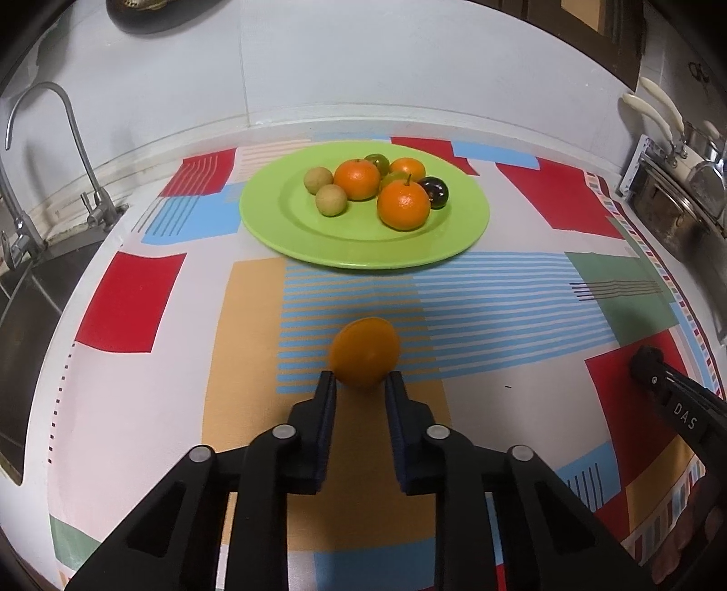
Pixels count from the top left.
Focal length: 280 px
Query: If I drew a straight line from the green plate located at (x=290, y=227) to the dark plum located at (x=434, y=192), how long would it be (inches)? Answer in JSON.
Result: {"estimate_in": 4.7}
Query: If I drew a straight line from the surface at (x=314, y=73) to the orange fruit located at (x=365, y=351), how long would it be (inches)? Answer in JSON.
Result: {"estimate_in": 13.6}
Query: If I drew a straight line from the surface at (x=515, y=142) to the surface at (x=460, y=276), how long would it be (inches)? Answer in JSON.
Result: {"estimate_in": 12.5}
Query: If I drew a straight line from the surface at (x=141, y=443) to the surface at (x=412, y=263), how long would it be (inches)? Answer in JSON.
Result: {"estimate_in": 7.6}
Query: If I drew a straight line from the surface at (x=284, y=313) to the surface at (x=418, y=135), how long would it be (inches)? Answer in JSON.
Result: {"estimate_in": 12.2}
